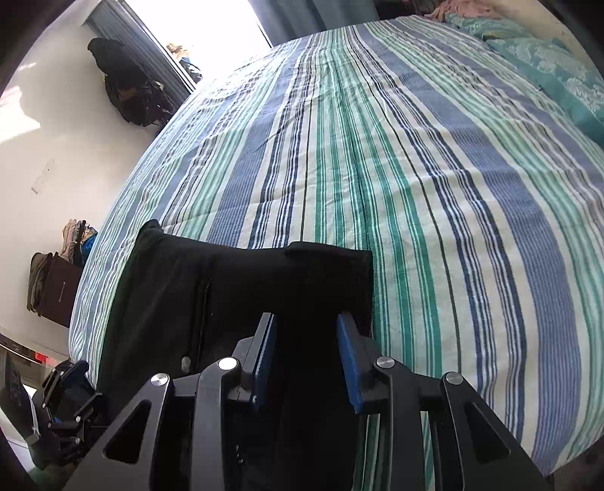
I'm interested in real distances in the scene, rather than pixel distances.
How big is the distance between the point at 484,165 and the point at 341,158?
0.556 ft

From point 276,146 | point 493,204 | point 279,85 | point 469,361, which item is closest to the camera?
point 469,361

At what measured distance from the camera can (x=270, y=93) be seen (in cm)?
47.7

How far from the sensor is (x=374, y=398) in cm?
6.3

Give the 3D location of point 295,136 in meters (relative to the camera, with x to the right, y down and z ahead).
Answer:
(-0.015, -0.188, 0.318)

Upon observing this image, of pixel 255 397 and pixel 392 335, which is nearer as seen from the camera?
pixel 255 397

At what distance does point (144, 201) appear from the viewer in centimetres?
45.6

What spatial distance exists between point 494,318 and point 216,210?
1.082ft

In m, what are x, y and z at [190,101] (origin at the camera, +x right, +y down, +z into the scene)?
(-0.575, -0.795, 0.861)

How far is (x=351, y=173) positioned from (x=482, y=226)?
14.6cm

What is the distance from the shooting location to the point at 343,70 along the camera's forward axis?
1.379ft

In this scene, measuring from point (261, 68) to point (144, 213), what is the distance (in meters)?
0.75

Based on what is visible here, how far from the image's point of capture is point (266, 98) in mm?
464

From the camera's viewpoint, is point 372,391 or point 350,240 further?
point 350,240

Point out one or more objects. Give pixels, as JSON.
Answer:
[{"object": "pants", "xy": [227, 295]}]

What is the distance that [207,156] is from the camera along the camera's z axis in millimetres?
408

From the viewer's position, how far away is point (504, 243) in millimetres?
138

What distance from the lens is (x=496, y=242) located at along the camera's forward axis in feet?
0.46
